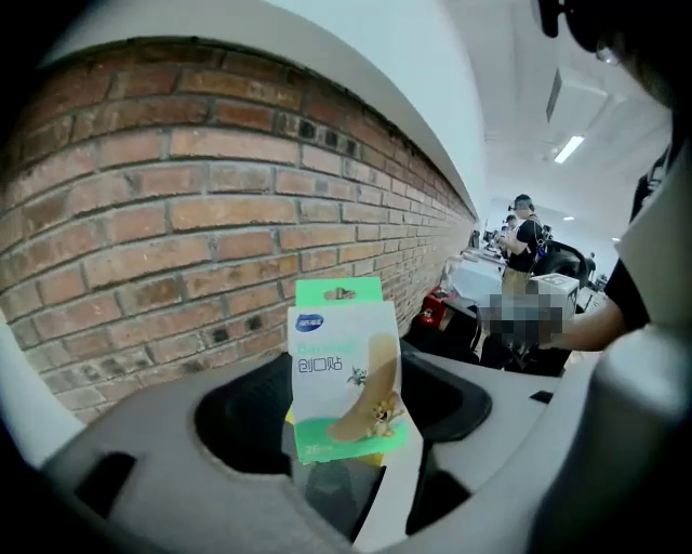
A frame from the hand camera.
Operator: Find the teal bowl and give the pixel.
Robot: I can't answer that: there isn't a teal bowl in the photo.
